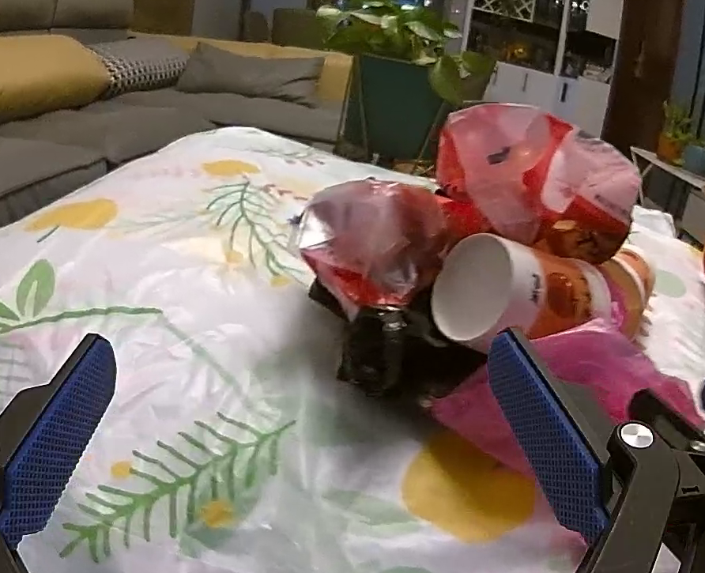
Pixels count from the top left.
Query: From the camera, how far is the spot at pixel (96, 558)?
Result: The camera is 14.4 cm from the spot at pixel (96, 558).
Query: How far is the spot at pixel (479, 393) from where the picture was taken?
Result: About 20.6 cm from the camera.
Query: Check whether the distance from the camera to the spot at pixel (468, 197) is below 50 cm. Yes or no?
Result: Yes.
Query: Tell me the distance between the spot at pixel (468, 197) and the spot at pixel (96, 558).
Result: approx 23.6 cm
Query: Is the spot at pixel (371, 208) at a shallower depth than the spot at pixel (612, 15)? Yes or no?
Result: Yes.
